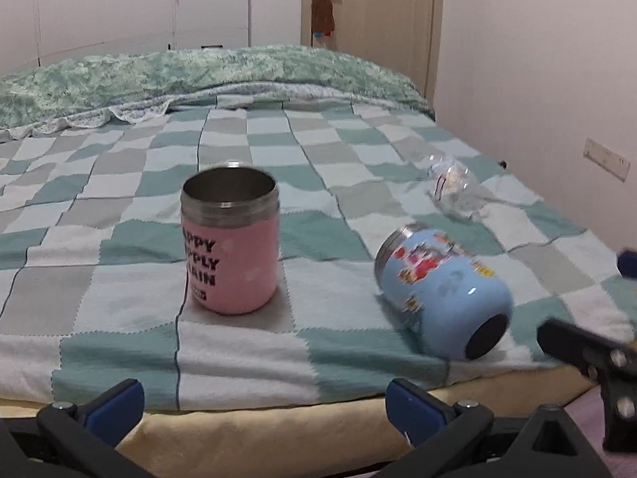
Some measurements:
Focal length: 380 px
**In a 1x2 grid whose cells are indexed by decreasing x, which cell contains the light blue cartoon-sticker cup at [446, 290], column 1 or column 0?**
column 0

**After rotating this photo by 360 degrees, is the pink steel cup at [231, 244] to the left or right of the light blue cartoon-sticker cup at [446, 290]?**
left

